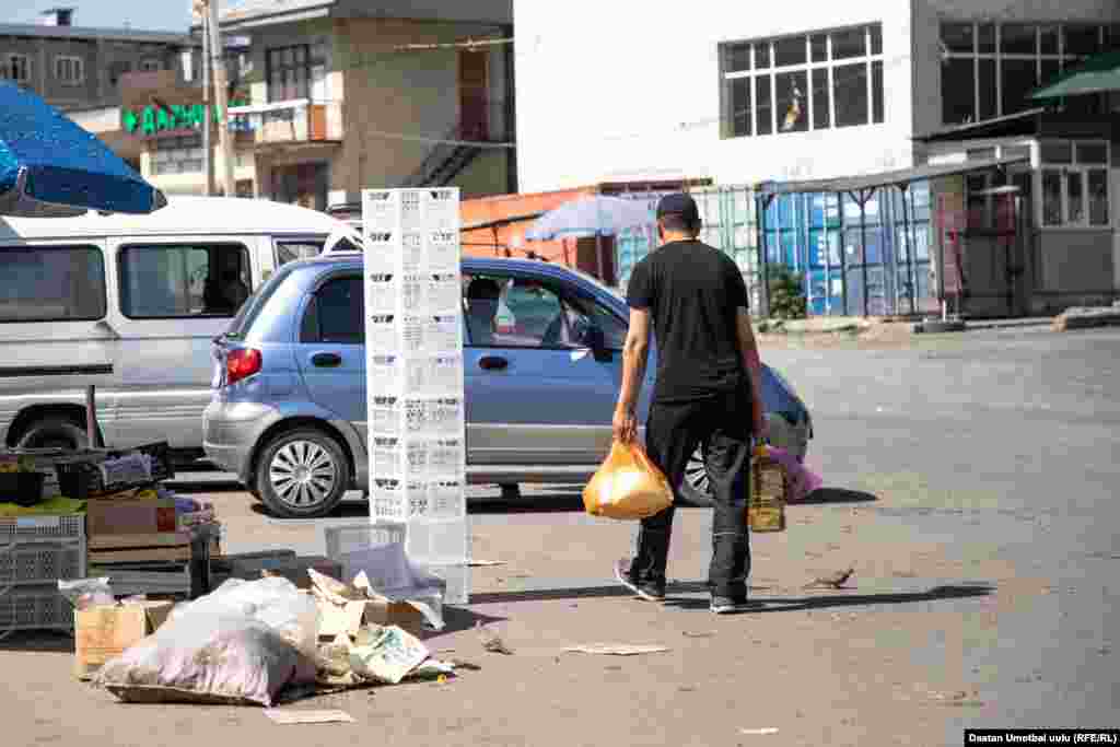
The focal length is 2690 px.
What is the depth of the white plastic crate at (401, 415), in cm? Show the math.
Edge pixels: (368, 414), (427, 415)
Actual size ≈ 29.4 cm
Size in pixels = √((427 - 368)² + (415 - 414)²) = 59 px
Distance from the camera = focal length · actual size / size in pixels = 2690 · 29.4 / 59 = 1340.4 cm
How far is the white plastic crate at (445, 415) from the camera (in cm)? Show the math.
Edge pixels: (421, 413), (465, 413)
Actual size ≈ 22.1 cm
Size in pixels = 465 - 421 = 44 px
Distance from the camera = focal length · actual size / size in pixels = 2690 · 22.1 / 44 = 1351.1 cm
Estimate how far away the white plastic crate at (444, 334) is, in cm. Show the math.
Edge pixels: (435, 310), (435, 352)
Actual size ≈ 20.5 cm
Size in pixels = 352 - 310 = 42 px
Distance from the camera = focal length · actual size / size in pixels = 2690 · 20.5 / 42 = 1313.0 cm
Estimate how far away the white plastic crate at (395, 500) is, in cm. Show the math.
Edge pixels: (368, 502), (428, 503)
Actual size ≈ 29.7 cm
Size in pixels = √((428 - 368)² + (503 - 502)²) = 60 px
Distance from the camera = focal length · actual size / size in pixels = 2690 · 29.7 / 60 = 1331.5 cm
